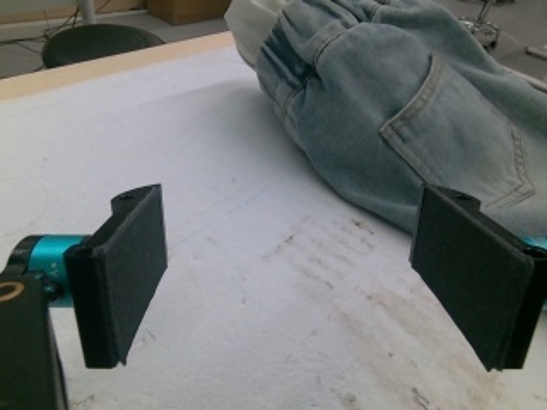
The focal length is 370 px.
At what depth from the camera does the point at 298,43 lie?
0.807 feet

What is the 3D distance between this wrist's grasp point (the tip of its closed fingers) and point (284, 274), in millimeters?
94

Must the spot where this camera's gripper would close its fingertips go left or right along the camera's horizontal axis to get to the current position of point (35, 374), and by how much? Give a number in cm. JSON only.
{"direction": "left", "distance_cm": 3.6}

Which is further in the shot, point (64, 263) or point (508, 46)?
point (508, 46)

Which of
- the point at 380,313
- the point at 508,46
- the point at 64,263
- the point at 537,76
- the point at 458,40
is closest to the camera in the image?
the point at 64,263

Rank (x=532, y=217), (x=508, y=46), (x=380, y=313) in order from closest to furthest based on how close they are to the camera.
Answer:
1. (x=380, y=313)
2. (x=532, y=217)
3. (x=508, y=46)

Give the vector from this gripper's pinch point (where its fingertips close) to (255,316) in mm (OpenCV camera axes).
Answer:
(-14, 48, 66)

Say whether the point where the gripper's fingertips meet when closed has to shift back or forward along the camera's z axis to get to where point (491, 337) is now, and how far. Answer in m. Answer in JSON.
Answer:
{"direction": "back", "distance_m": 0.033}

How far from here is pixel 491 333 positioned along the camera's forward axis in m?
0.080

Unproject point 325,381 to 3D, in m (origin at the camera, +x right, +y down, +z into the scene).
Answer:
(0.022, 0.077, 0.162)

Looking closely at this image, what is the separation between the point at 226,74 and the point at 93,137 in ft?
0.530

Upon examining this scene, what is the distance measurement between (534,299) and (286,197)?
0.182 m

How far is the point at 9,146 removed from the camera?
242 millimetres

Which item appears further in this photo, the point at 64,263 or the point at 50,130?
the point at 50,130

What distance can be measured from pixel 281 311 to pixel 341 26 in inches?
7.23

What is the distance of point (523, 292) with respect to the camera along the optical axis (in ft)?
0.239

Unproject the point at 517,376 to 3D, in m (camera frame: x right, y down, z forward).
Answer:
(0.115, 0.081, 0.180)

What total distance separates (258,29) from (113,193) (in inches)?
6.36

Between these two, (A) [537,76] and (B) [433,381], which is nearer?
(B) [433,381]

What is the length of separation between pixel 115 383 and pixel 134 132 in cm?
18.6

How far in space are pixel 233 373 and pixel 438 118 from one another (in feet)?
0.653

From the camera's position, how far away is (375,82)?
240 millimetres

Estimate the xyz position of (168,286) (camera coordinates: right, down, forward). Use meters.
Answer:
(-0.053, 0.041, 0.183)

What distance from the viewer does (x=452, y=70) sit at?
26.1cm

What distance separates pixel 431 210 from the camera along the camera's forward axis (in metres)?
0.103

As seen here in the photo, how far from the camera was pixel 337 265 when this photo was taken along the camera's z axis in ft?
0.697

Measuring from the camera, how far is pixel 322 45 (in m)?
0.239
